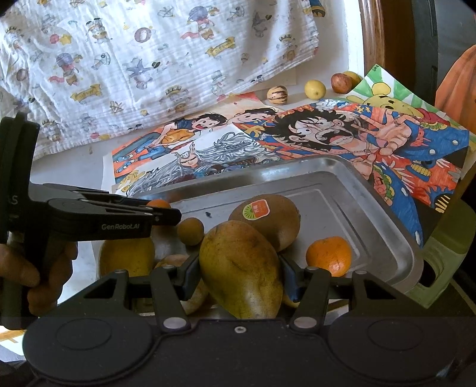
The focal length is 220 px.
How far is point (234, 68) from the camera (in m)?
0.444
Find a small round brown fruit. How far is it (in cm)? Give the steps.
Location: (190, 231)
Endpoints: (178, 238), (203, 225)
Span in the image = √((203 - 178)² + (238 - 225)²) = 28 px
Actual span ≈ 2.8 cm
Distance from the camera = focal length · actual span / span in the image = 220 · 2.8 / 28 = 22.0 cm
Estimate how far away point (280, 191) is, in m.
0.258
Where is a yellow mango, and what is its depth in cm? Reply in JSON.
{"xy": [128, 257], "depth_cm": 17.2}
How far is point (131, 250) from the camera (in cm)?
17.5
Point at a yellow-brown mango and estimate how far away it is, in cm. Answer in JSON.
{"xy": [242, 269], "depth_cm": 11.1}
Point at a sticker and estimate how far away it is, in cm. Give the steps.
Location: (256, 210)
Endpoints: (243, 215), (268, 205)
Span in the image = √((268 - 243)² + (215 - 205)²) = 27 px
Actual span ≈ 2.1 cm
Distance from the camera = focal length · actual span / span in the image = 220 · 2.1 / 27 = 17.1 cm
